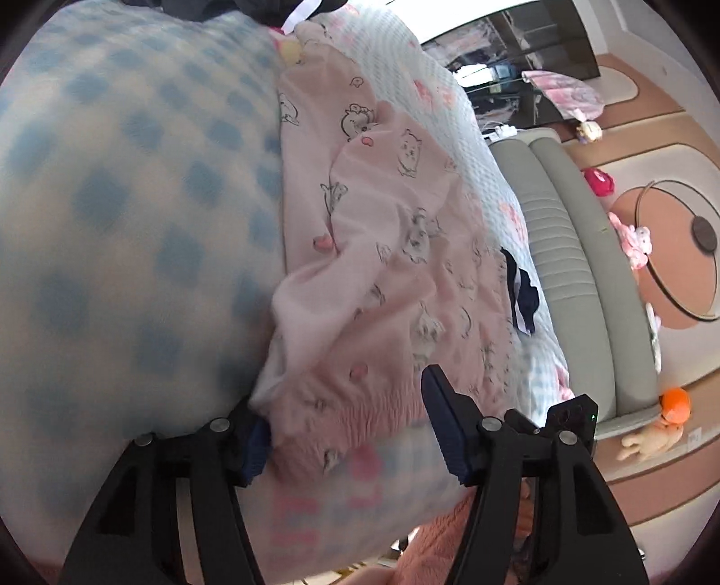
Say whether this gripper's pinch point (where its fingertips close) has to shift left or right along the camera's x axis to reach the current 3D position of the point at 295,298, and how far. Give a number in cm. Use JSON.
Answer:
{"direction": "left", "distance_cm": 2.2}

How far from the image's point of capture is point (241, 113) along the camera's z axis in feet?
0.357

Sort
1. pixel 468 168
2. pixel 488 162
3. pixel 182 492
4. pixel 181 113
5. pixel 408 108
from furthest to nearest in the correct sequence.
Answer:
pixel 488 162 > pixel 468 168 > pixel 408 108 > pixel 181 113 > pixel 182 492

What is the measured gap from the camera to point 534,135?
1.165m

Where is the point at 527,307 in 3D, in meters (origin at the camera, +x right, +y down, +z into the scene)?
(0.379, 0.018, 0.527)

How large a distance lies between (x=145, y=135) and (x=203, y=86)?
0.169 ft

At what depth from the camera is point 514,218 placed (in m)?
0.810

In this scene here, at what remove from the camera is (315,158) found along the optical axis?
139 millimetres

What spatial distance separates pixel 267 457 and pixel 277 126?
0.159 meters

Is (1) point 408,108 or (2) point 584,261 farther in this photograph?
(2) point 584,261

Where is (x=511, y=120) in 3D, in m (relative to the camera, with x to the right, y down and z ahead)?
(1.359, -1.536, 1.758)

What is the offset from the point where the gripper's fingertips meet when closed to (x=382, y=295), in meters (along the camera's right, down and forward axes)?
(0.015, -0.036, 0.011)

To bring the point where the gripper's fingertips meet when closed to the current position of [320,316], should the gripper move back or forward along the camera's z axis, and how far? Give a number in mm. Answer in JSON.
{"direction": "back", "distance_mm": 26}

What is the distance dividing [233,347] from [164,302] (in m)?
0.028

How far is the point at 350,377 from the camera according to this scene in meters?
0.119

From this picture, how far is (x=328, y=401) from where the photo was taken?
0.109 metres

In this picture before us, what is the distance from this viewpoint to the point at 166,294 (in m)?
0.070

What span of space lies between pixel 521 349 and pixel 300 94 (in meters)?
0.556

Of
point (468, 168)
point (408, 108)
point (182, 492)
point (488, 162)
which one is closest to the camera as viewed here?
point (182, 492)

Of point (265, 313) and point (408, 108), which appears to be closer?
point (265, 313)

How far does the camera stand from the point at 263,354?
9.7cm

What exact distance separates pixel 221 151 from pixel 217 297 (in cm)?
6.2

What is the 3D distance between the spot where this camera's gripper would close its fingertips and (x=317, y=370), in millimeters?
27

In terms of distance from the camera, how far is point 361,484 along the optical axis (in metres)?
0.113

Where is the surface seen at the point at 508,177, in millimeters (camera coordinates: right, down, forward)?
(777, -611, 1149)

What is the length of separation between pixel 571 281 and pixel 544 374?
596 millimetres

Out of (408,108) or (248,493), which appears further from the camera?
(408,108)
